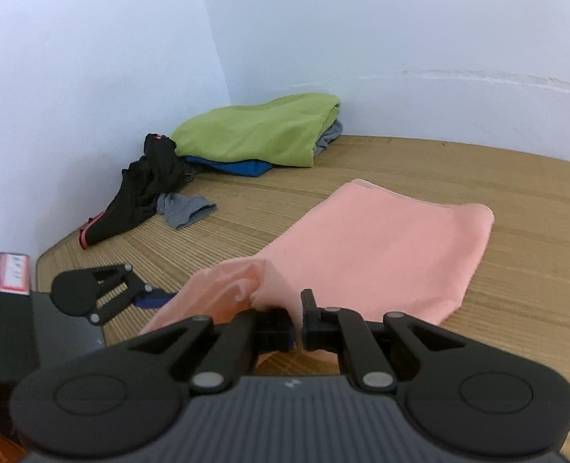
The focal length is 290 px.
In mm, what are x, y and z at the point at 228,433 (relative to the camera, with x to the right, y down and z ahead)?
(-11, 36, 42)

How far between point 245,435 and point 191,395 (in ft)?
0.06

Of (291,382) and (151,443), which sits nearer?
(151,443)

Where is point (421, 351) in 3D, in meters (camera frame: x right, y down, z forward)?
(0.035, 0.031, 0.065)

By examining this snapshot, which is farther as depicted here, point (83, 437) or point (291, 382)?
point (291, 382)

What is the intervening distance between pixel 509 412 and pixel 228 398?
60 millimetres

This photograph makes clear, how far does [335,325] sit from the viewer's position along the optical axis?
0.325 ft

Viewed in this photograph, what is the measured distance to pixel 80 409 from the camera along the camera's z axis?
42mm

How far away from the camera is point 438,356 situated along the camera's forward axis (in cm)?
6.1

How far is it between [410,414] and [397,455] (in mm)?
11

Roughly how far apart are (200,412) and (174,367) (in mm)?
19

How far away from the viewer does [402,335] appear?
7.6cm

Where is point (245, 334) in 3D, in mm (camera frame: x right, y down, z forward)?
(-12, 31, 82)

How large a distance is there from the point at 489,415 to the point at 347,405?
31mm

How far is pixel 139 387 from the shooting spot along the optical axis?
52mm

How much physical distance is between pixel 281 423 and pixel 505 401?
48mm

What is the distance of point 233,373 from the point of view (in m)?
0.06

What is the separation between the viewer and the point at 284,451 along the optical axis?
0.125 feet

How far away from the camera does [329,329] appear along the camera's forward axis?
0.319ft

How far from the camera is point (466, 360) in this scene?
57 millimetres
